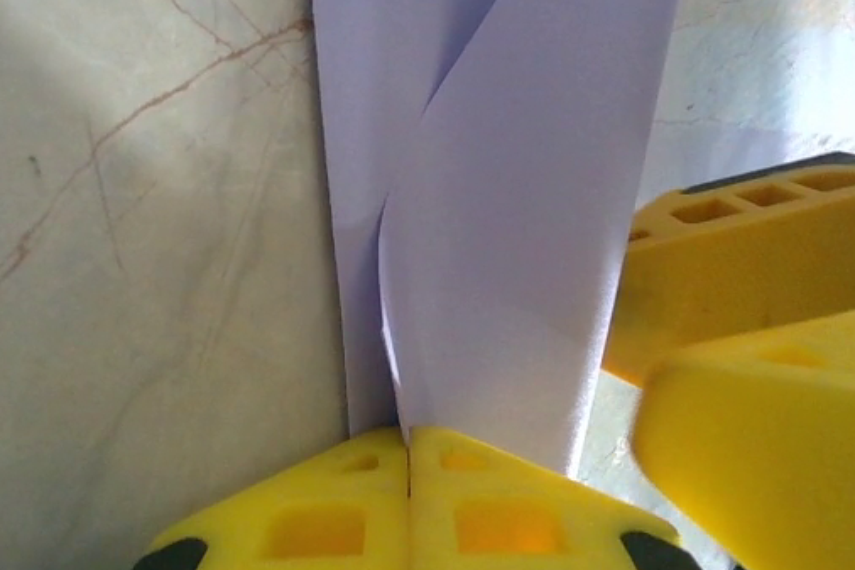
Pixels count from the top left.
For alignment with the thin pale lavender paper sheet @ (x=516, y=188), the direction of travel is right.
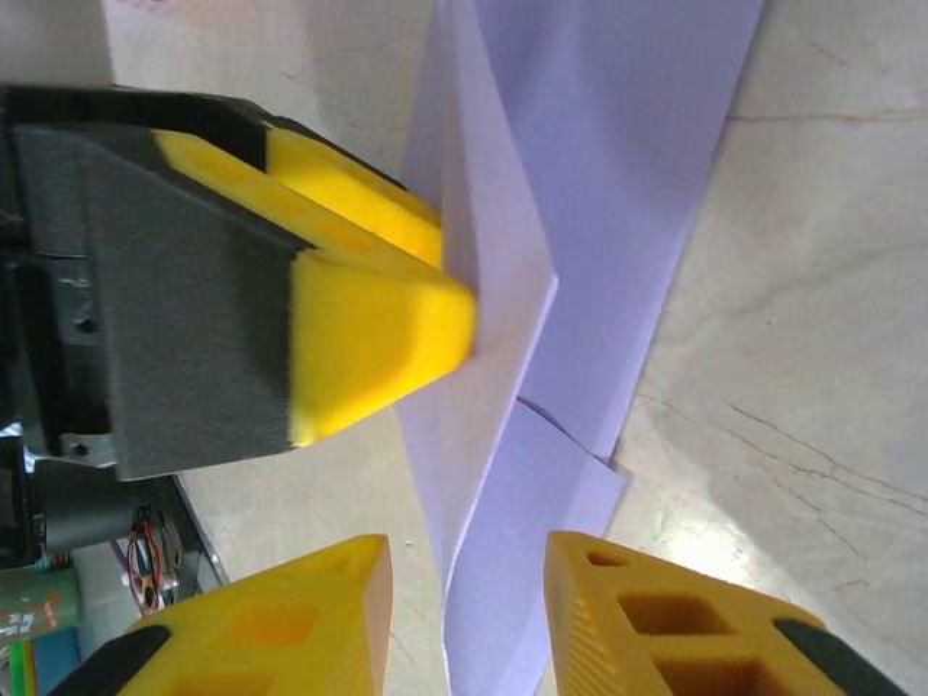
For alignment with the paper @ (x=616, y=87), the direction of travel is right.
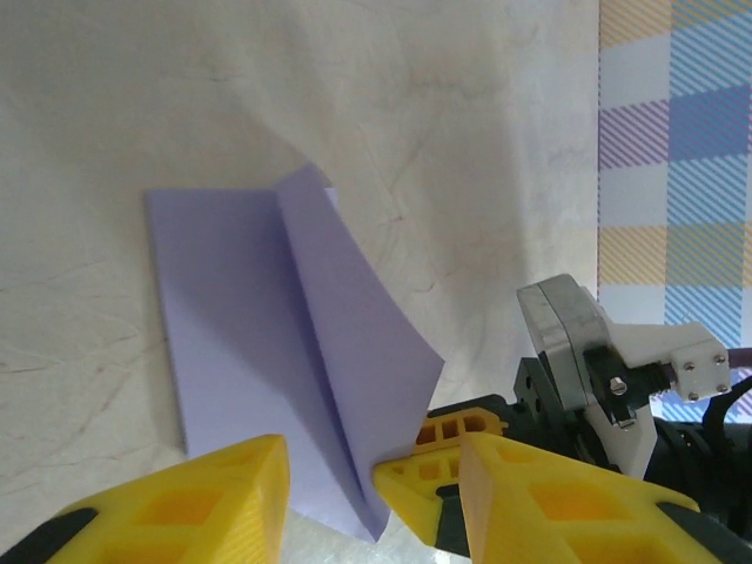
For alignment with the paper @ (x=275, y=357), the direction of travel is left.
